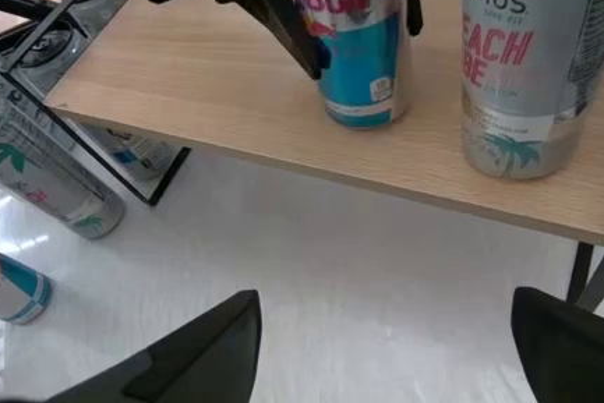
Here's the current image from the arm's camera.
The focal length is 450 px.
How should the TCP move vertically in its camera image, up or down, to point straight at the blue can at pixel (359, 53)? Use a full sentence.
Per the wrist feed, pointing the jaws at the blue can at pixel (359, 53) needs a move up.

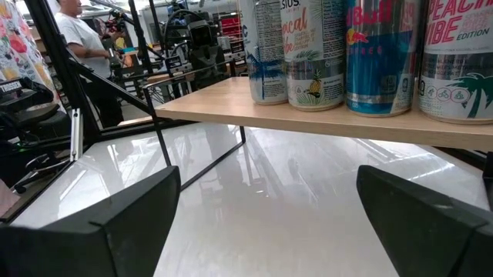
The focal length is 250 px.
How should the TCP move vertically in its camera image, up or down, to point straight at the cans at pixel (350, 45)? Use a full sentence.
Per the wrist feed, pointing the jaws at the cans at pixel (350, 45) needs a move up.

